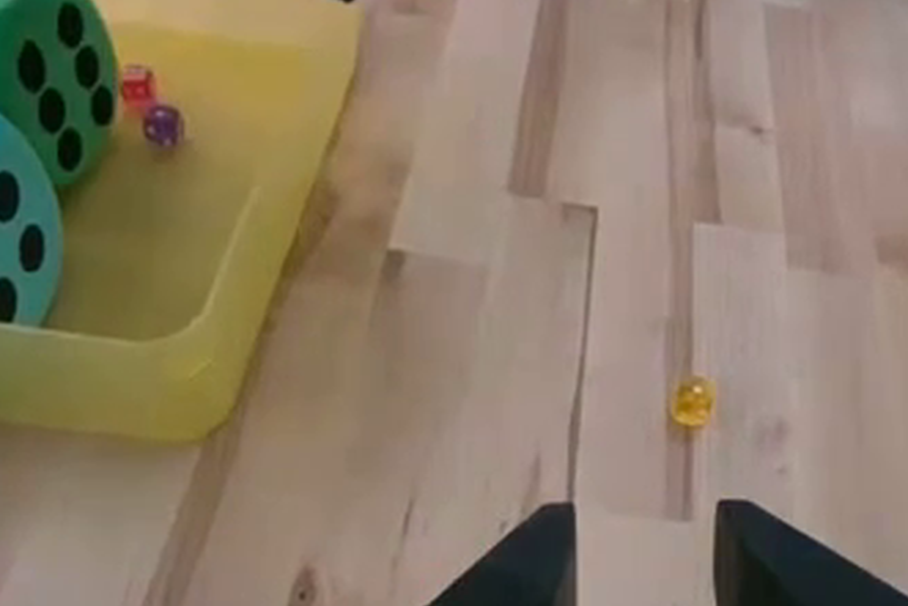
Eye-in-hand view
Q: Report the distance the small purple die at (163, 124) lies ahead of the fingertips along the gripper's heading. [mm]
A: 299 millimeters
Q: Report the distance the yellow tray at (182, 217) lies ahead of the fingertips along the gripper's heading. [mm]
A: 268 millimeters
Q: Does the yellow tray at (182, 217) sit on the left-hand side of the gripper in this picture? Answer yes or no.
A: yes
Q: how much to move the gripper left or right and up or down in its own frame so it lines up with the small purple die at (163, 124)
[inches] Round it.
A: left 7 inches and up 1 inch
